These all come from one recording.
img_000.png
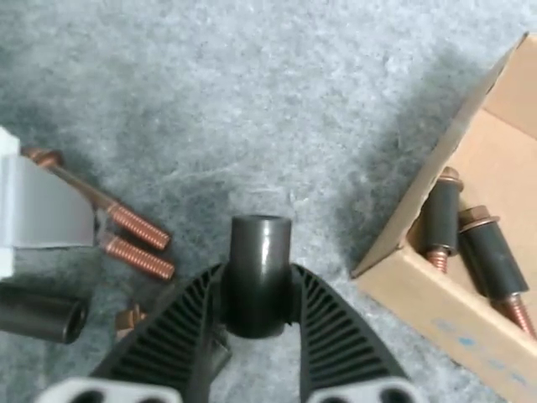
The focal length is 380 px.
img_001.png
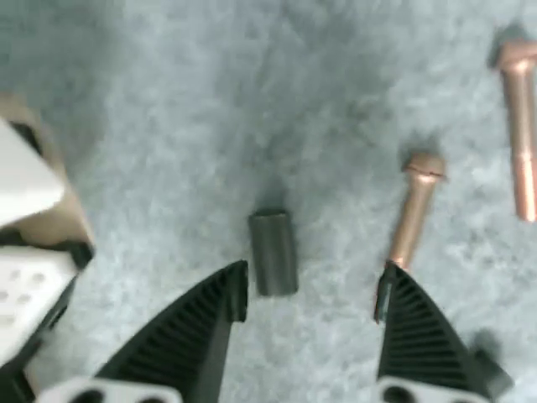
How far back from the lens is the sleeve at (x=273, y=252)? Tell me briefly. Somewhere near 5.8 in.
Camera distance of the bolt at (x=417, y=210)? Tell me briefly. Close to 6.0 in.
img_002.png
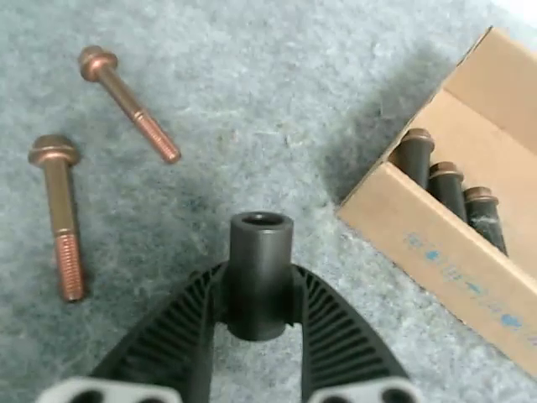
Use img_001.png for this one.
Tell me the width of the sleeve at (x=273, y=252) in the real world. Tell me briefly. Roughly 0.7 in.
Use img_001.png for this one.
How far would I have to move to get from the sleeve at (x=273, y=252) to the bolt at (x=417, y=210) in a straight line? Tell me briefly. approx 2.4 in
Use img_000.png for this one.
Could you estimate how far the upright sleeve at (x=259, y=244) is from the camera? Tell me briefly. It's 4.7 in away.
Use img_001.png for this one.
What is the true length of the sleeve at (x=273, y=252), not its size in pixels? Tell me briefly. Probably 1.4 in.
